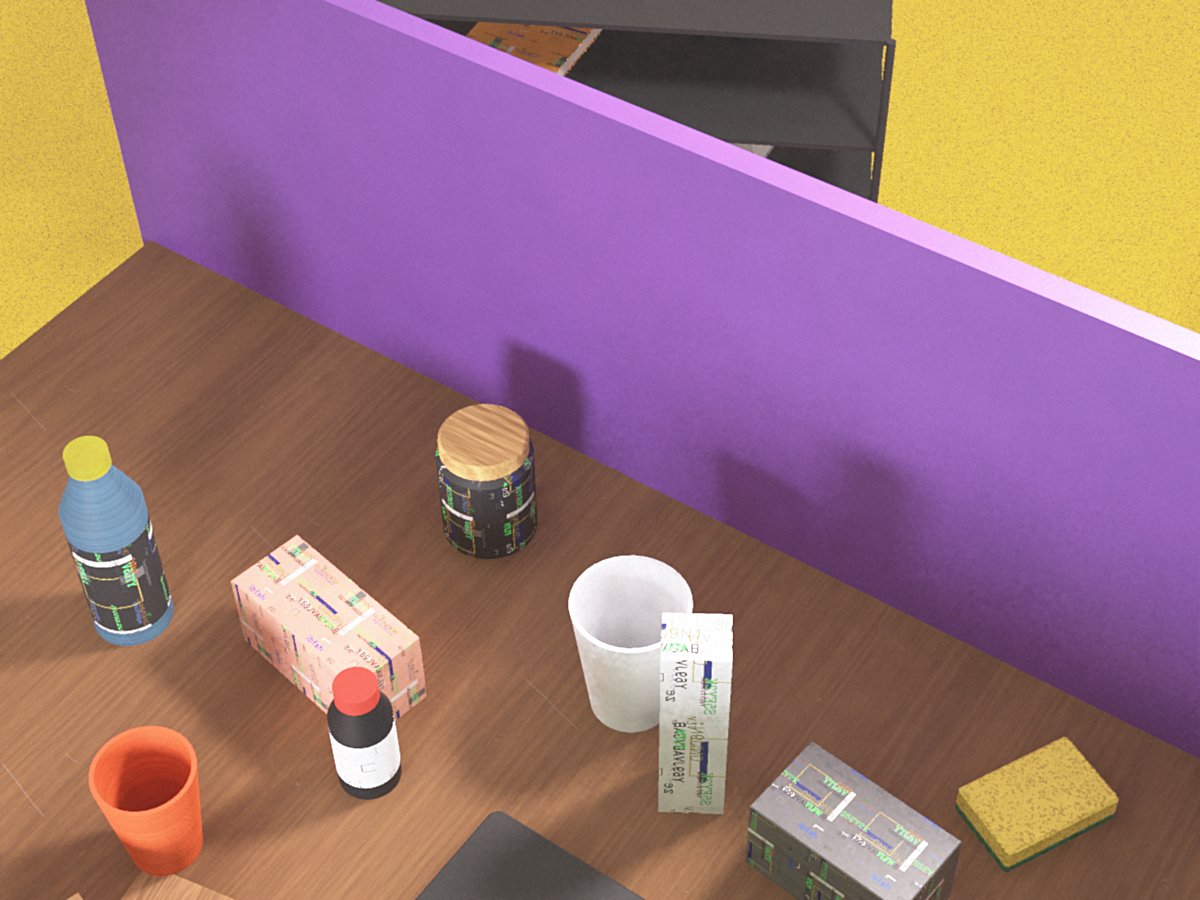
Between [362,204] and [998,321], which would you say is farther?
[362,204]

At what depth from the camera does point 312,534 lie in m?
1.516

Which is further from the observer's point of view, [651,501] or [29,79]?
[29,79]

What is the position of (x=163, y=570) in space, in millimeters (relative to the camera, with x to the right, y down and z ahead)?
(-317, 88, 1437)

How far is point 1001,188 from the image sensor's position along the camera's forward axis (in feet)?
9.840

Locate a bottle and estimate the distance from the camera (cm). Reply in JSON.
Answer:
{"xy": [363, 735], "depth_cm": 130.0}

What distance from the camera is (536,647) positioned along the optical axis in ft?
4.723

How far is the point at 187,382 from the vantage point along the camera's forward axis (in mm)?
1631

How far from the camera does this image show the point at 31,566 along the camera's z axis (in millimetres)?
1498

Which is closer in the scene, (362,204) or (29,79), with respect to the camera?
(362,204)

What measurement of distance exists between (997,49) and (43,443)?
2.090m

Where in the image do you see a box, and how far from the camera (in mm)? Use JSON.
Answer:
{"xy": [694, 711], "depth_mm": 1255}

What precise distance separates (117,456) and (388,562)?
251 millimetres

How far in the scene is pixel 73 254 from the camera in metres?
2.925

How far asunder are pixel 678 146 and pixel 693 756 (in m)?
0.398

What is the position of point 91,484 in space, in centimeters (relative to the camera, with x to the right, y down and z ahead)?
(-34.5, 2.3, 134.1)

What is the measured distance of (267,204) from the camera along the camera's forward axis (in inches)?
63.35

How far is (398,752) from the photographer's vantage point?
53.08 inches

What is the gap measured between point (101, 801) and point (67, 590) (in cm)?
27.4
